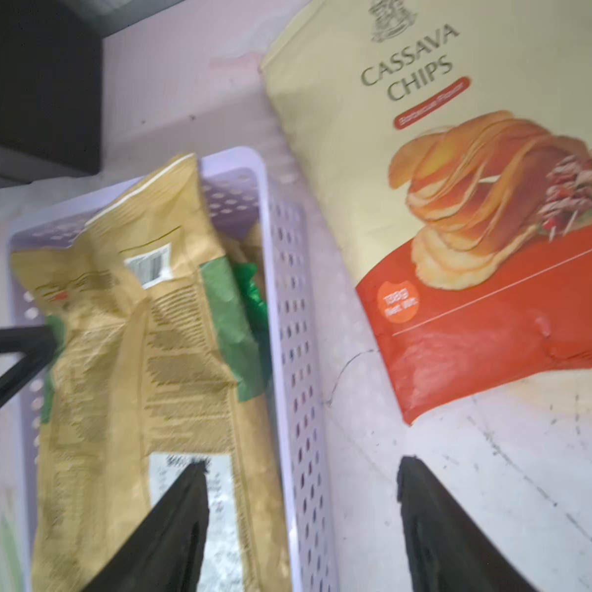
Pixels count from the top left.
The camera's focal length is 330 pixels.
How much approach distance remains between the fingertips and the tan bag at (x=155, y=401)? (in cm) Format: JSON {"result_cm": 10.4}
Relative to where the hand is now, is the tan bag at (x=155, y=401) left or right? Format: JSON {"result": "left"}
